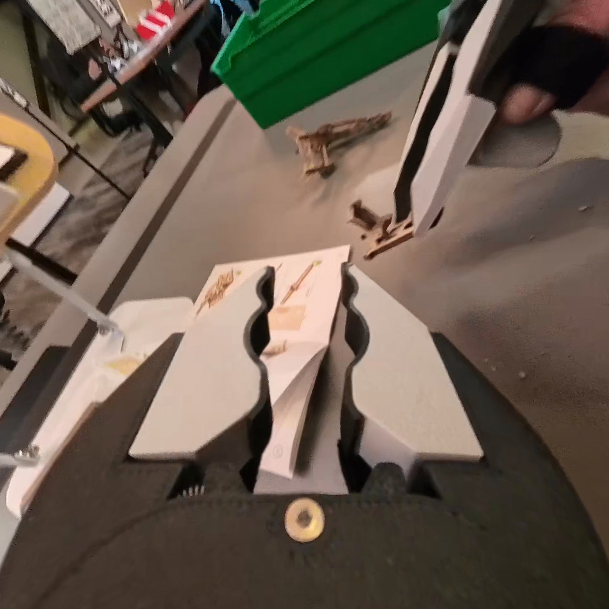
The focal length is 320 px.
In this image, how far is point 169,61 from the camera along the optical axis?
2.051 metres

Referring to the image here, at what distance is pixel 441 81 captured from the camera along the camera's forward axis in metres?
0.175

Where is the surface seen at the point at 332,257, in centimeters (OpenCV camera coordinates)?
(2.5, -4.0, 26.9)

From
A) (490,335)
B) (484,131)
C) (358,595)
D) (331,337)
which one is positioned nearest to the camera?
(358,595)

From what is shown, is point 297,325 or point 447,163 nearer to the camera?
point 447,163

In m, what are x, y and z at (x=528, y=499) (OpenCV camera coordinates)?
(0.039, 0.034, 0.055)

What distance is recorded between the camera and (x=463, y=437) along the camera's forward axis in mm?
65

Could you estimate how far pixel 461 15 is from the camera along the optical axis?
6.41 inches

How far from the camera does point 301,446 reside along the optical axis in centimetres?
19.7

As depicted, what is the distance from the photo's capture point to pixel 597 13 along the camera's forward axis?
11.6 cm

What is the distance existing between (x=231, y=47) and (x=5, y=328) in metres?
1.417

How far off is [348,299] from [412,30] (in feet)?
1.367

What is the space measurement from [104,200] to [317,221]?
3915 mm

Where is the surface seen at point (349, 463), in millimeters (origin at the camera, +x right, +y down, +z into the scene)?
(26, 90, 177)

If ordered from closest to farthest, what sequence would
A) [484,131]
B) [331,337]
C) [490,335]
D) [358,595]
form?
1. [358,595]
2. [484,131]
3. [490,335]
4. [331,337]

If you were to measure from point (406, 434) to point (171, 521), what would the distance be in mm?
45

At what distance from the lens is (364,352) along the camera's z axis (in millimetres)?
87

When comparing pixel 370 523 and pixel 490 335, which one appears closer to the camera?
pixel 370 523

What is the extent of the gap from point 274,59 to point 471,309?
408mm

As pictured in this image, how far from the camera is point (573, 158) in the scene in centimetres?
20.6

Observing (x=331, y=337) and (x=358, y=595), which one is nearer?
(x=358, y=595)

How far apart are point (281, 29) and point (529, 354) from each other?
1.438 feet

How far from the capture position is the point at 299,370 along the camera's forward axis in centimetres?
19.0
